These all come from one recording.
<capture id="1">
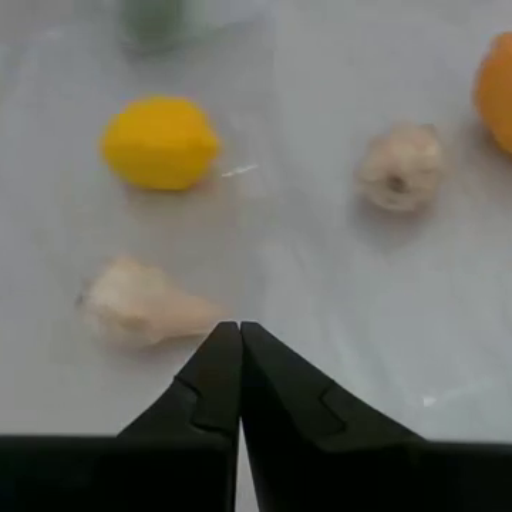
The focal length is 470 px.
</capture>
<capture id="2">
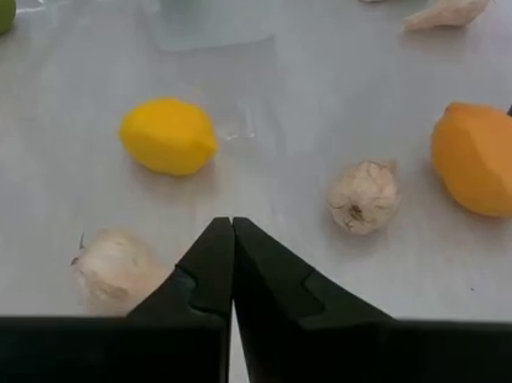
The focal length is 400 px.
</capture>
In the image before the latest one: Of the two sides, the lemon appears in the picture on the left.
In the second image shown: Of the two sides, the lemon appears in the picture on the left.
